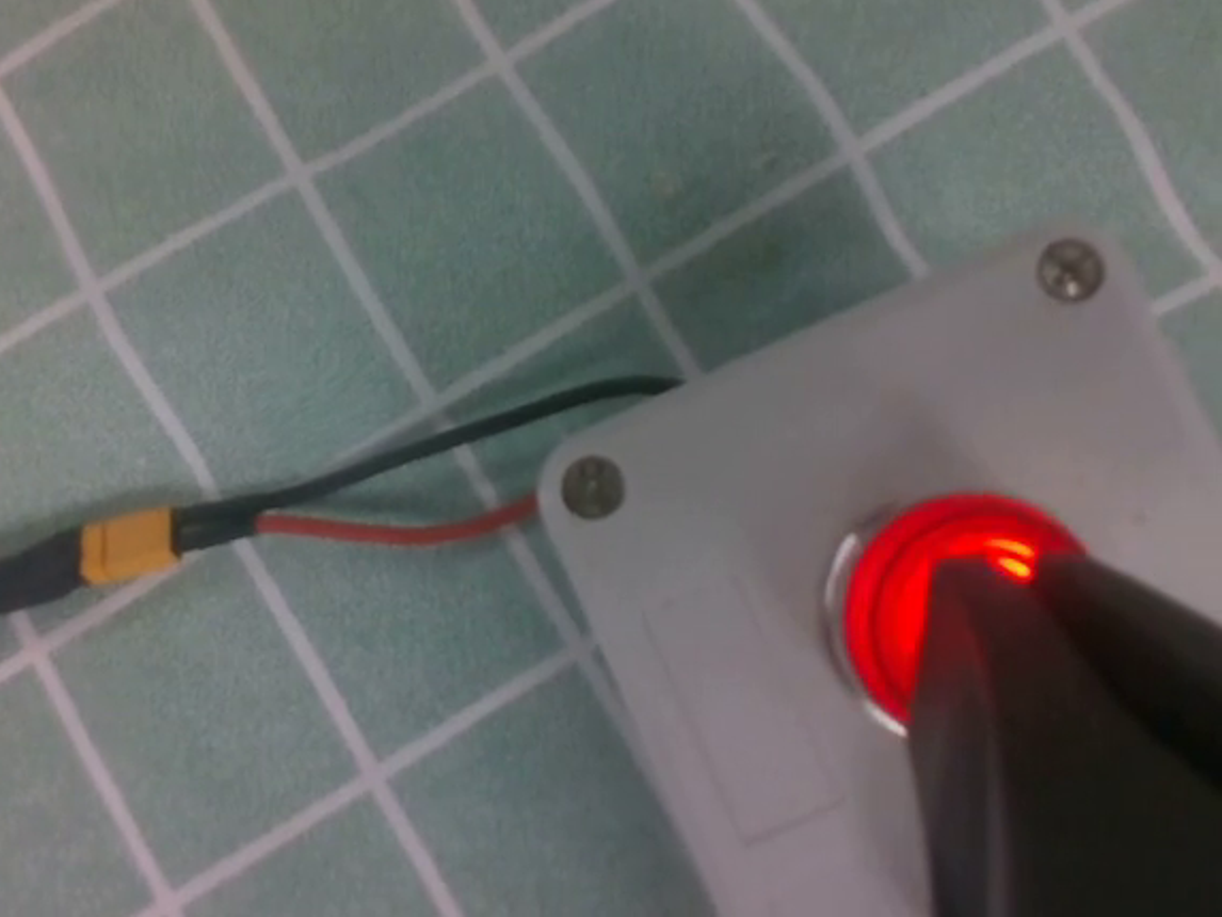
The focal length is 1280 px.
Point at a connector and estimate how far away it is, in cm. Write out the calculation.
Pixel: (139, 553)
Edge pixels: (120, 516), (135, 576)
Size in the image = √((135 − 120)² + (576 − 516)²) = 62 px
Actual size ≈ 1.1 cm
Distance = focal length × actual size / size in the image = 1280 × 1.1 / 62 = 22.7 cm
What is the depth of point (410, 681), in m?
0.217
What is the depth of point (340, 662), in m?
0.219
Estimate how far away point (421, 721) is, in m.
0.216
